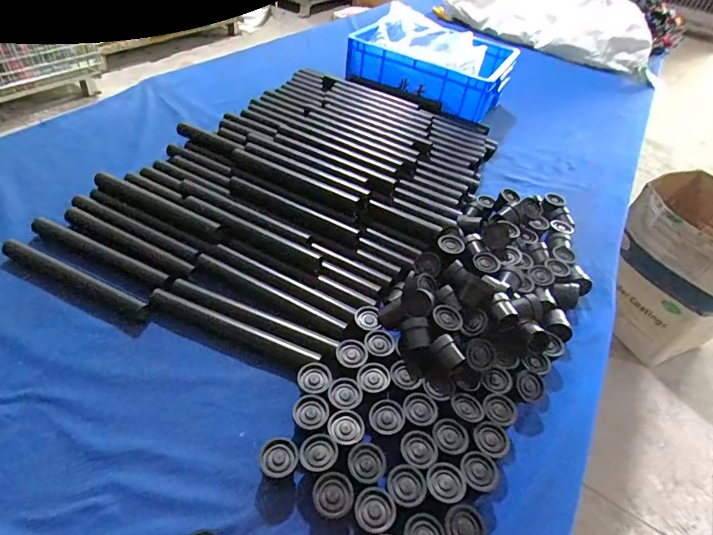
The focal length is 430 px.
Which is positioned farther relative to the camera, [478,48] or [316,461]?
[478,48]

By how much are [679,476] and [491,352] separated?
1.086 m

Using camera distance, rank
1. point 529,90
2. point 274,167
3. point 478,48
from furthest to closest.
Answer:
1. point 529,90
2. point 478,48
3. point 274,167

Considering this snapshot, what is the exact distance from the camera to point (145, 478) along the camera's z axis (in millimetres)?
389

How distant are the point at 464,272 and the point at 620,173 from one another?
0.523 meters

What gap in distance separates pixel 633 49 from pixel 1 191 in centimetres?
144.6

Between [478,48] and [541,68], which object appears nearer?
[478,48]

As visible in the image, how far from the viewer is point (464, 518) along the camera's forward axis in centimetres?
37.2

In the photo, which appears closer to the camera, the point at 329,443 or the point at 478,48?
the point at 329,443

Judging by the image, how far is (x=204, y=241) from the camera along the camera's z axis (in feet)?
1.880

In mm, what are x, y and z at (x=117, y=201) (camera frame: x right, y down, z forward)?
(-343, -95, 606)

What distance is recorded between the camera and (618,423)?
1218mm

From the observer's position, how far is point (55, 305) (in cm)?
50.0

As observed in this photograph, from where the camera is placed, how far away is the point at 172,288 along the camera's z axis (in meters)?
0.518

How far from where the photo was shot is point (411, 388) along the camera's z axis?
457mm

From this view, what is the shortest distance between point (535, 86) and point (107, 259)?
105.2 cm

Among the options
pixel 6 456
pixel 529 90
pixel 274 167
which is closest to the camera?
pixel 6 456

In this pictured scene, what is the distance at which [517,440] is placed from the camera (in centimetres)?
45.7

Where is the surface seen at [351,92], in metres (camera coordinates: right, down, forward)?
(-0.011, -0.349, 0.848)

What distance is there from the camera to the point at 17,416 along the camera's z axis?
41.3cm

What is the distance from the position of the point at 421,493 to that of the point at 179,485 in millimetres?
220

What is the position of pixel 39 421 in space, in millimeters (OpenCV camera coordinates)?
(-310, 151, 412)

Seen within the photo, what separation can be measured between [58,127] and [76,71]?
1.495 m
